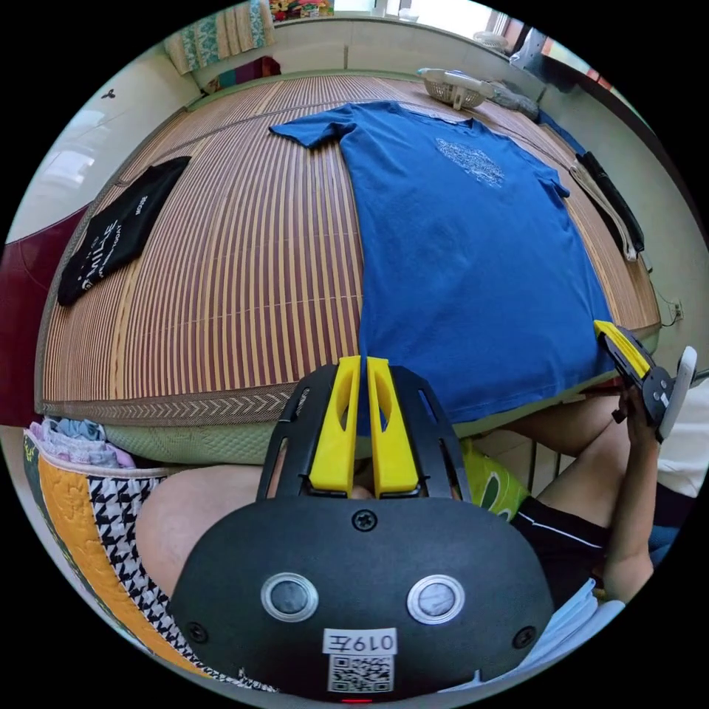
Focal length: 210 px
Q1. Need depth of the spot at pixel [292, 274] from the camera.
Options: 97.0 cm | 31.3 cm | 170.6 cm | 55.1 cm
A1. 31.3 cm

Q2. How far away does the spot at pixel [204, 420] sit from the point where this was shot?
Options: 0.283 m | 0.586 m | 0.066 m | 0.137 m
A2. 0.283 m

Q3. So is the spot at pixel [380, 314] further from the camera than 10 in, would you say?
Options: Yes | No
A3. Yes

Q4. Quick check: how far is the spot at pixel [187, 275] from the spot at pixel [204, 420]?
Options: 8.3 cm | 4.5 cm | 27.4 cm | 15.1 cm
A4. 27.4 cm

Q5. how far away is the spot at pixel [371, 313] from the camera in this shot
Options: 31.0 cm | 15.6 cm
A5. 31.0 cm

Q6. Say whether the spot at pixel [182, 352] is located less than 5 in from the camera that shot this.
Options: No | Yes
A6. No

